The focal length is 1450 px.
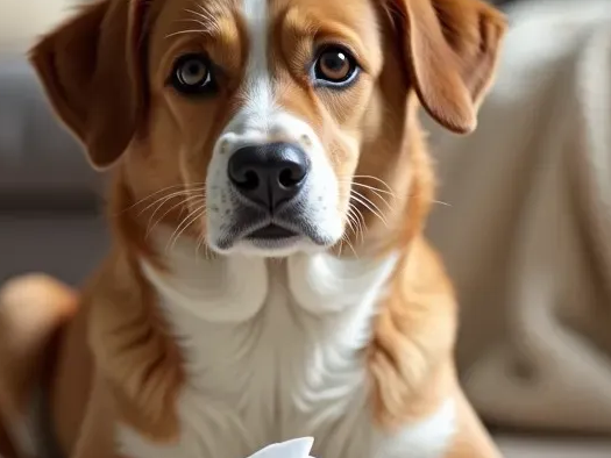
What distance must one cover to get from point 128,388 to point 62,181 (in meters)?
1.50

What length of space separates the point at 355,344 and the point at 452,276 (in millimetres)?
1186

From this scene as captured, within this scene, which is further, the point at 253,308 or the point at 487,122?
the point at 487,122

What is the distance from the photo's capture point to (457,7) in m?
1.74

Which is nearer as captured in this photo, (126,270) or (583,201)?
(126,270)

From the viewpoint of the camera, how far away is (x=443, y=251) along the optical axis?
2841 millimetres

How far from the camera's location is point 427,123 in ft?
9.33

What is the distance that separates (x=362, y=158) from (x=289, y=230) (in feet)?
0.57

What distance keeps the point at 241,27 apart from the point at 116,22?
19cm

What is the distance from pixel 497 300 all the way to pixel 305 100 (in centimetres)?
137

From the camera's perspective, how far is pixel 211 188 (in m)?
1.52

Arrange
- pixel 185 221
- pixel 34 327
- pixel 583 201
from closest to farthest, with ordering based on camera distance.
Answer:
pixel 185 221 → pixel 34 327 → pixel 583 201

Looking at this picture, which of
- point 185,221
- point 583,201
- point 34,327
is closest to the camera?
point 185,221

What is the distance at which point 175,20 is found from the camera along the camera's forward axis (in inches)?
64.3

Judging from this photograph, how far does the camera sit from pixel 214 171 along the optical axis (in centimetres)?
151

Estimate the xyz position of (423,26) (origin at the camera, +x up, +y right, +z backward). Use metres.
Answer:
(0.24, 0.14, -1.69)

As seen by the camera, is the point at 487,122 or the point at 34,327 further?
the point at 487,122

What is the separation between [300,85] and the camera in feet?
5.20

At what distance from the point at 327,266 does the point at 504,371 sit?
1140 millimetres

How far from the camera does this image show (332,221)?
5.09 ft

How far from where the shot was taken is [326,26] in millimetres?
1588

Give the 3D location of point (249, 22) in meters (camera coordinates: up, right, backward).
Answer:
(0.23, -0.06, -1.58)

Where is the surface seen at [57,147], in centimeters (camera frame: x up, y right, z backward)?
(18, -53, -307)
